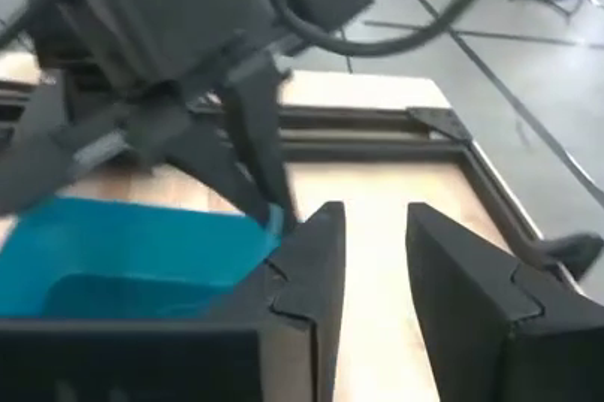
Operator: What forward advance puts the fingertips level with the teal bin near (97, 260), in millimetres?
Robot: Approximately 184 millimetres
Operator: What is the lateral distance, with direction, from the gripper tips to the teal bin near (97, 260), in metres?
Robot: Left: 0.172 metres
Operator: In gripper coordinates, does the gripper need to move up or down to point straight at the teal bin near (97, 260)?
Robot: Down
